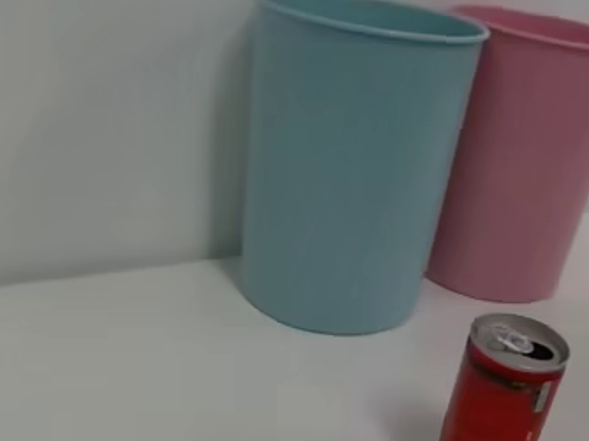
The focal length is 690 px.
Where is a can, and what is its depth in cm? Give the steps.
Pixel: (496, 413)
Endpoints: (452, 398), (541, 428)
Size in pixels = sqrt((541 - 452)^2 + (428 - 398)^2) = 94 px
Real size: about 4.8 cm
Depth = focal length * real size / size in pixels = 690 * 4.8 / 94 = 35.2 cm
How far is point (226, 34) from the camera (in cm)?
51.7
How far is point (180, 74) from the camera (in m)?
0.515
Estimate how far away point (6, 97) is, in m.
0.464
